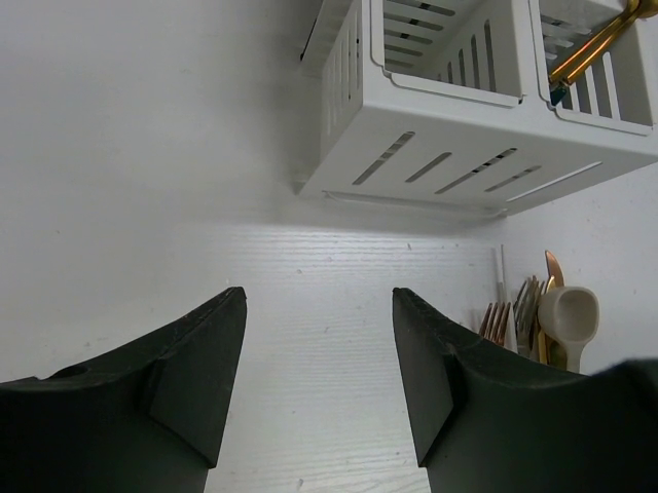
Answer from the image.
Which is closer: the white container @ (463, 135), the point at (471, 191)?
The white container @ (463, 135)
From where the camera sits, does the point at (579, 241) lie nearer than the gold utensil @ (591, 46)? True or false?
False
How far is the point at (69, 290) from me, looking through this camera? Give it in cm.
24.0 cm
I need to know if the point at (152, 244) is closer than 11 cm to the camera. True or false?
False
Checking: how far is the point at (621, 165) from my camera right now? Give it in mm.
234 mm
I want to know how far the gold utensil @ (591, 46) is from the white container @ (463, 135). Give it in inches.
5.2 in
